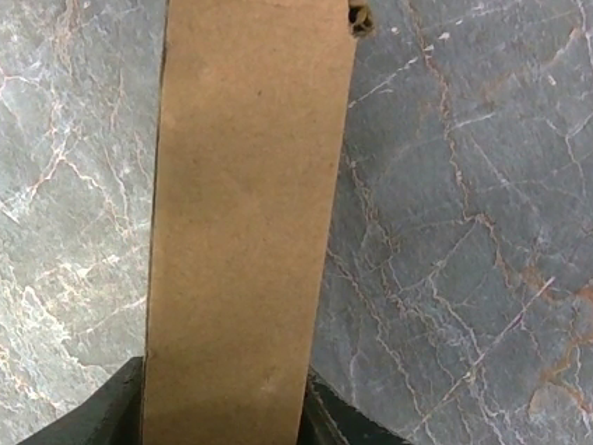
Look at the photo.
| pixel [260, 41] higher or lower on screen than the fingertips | higher |
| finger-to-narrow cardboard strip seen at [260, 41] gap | 8 centimeters |
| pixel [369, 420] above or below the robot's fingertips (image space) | below |
